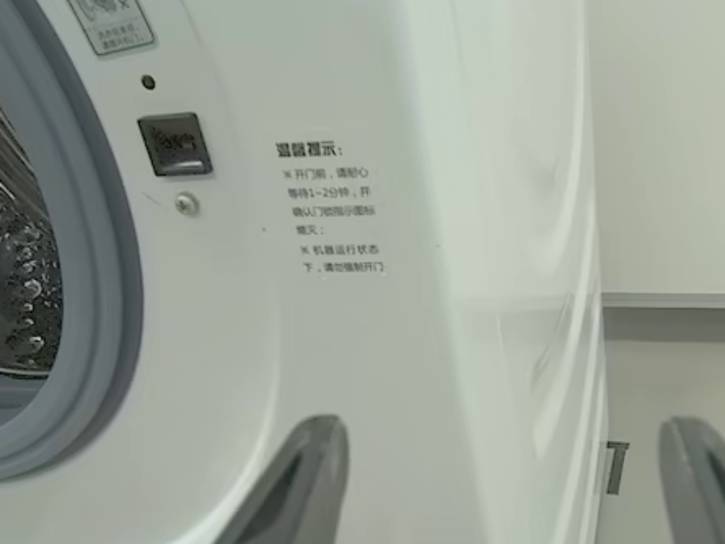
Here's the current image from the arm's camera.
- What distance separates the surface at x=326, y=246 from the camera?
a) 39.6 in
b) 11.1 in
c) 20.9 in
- b)
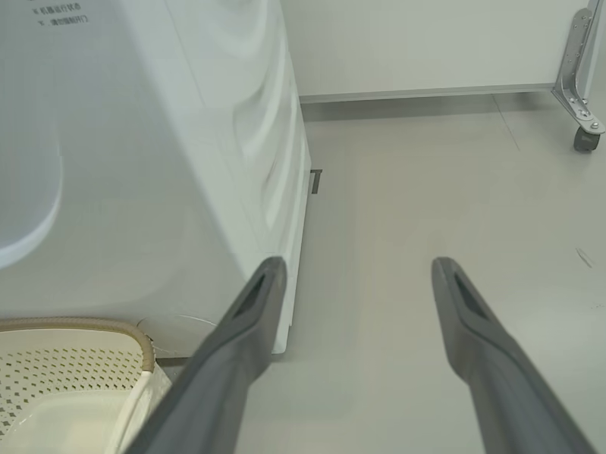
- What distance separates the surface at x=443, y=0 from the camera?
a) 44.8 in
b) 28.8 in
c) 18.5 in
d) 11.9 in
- b)
